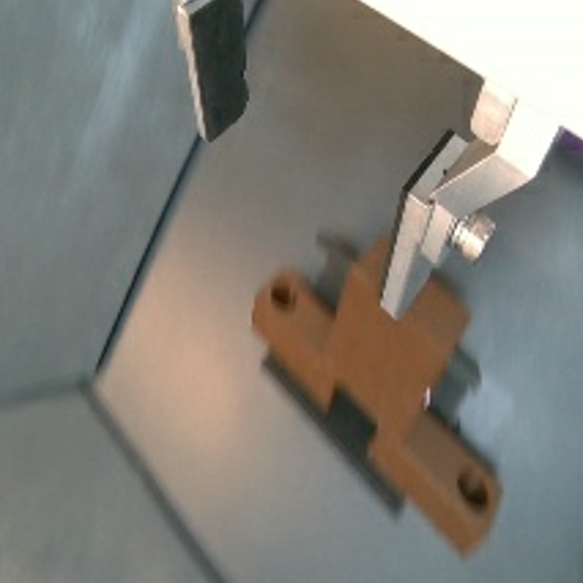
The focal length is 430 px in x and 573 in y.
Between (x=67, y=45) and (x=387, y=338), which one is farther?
(x=67, y=45)

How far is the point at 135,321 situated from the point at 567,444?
0.350 meters

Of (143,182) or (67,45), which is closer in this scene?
(67,45)

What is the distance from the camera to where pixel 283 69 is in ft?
1.143

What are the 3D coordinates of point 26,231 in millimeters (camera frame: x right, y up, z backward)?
(-229, 39, -358)

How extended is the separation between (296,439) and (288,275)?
0.328 ft

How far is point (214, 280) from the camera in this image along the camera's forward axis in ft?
1.211

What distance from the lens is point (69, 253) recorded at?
1.222 feet

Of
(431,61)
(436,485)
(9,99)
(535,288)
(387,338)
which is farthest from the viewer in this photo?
(9,99)

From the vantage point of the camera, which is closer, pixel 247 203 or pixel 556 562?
pixel 556 562

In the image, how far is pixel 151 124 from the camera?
1.177 ft

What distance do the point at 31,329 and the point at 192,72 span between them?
32.5 cm

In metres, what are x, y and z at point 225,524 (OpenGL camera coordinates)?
(-0.056, -0.147, -0.360)

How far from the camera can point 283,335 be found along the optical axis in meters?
0.298

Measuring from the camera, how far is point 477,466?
266mm

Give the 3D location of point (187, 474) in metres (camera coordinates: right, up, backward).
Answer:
(-0.092, -0.121, -0.375)

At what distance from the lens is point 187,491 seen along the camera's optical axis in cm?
37.5

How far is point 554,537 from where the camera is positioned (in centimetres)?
27.4

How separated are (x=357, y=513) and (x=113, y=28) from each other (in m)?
0.339

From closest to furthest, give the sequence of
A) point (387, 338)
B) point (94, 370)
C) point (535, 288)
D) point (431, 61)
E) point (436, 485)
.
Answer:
point (387, 338) → point (436, 485) → point (535, 288) → point (431, 61) → point (94, 370)

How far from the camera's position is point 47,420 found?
0.398 meters

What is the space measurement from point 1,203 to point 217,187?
7.10 inches
